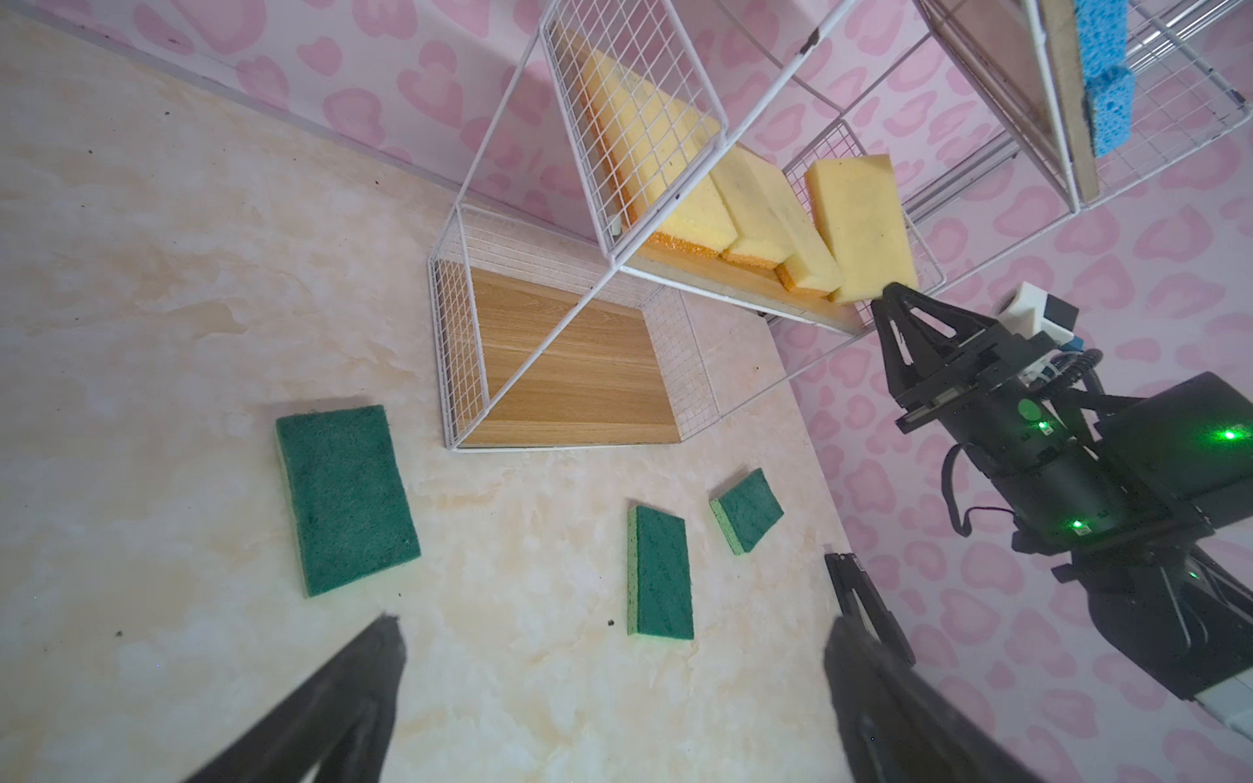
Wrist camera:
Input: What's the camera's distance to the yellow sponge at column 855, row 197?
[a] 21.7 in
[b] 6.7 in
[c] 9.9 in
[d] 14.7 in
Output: [d] 14.7 in
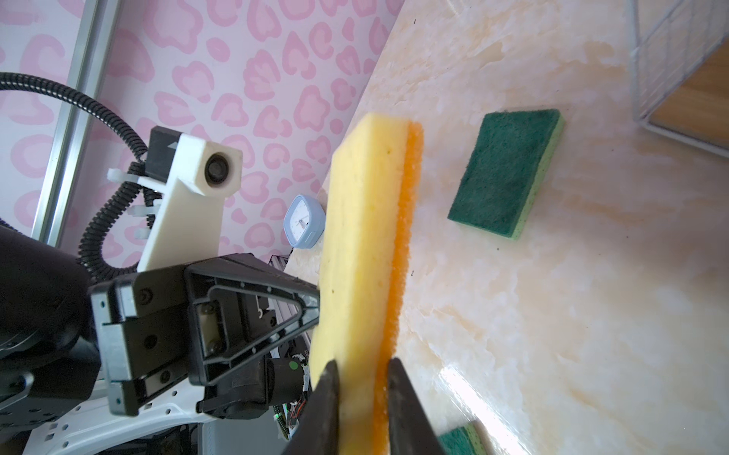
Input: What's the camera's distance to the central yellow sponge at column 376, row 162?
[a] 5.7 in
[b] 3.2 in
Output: [b] 3.2 in
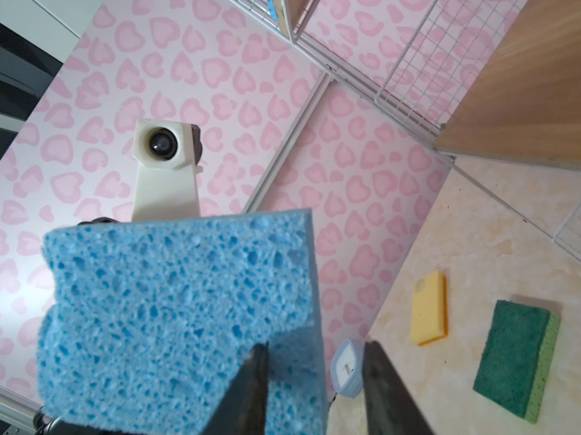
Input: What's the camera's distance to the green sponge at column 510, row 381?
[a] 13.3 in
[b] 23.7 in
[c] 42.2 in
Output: [a] 13.3 in
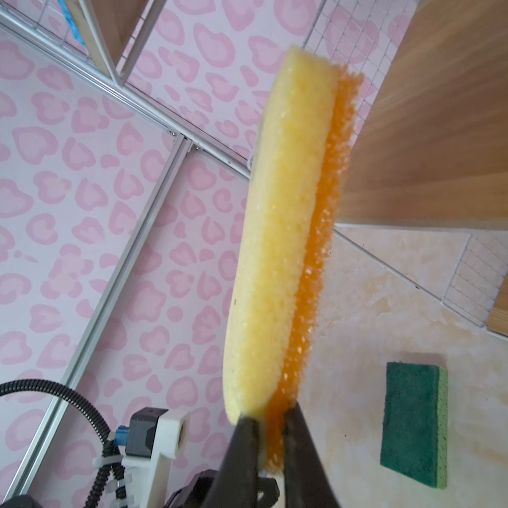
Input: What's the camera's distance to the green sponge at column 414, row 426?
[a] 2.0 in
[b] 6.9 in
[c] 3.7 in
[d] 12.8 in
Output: [d] 12.8 in
